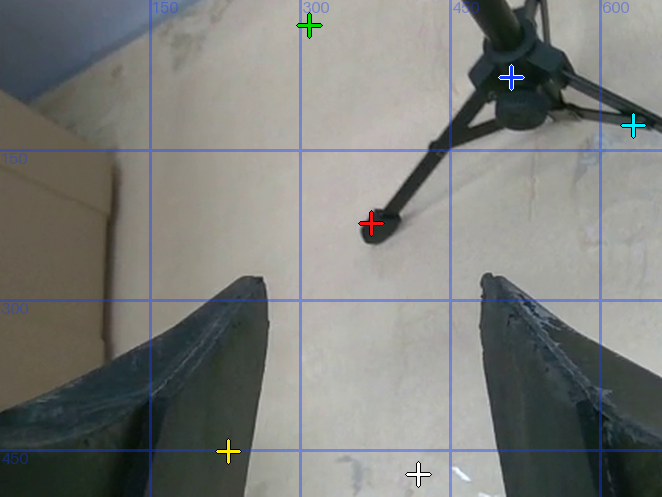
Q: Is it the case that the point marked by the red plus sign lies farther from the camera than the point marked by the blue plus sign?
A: Yep
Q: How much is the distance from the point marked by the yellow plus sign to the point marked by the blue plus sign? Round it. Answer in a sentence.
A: The estimated distance from the point marked by the blue plus sign to the point marked by the yellow plus sign is 22 cm.
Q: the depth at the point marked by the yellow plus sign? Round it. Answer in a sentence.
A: The estimated depth of the point marked by the yellow plus sign from the camera is 11 cm.
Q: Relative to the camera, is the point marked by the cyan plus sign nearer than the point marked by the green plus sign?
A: Yep
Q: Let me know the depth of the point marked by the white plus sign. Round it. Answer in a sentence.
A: The range from the camera to the point marked by the white plus sign is 31 cm.
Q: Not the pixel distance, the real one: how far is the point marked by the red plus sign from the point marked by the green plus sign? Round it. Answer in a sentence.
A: Measured in 3D, the distance from the point marked by the red plus sign to the point marked by the green plus sign is 17 cm.
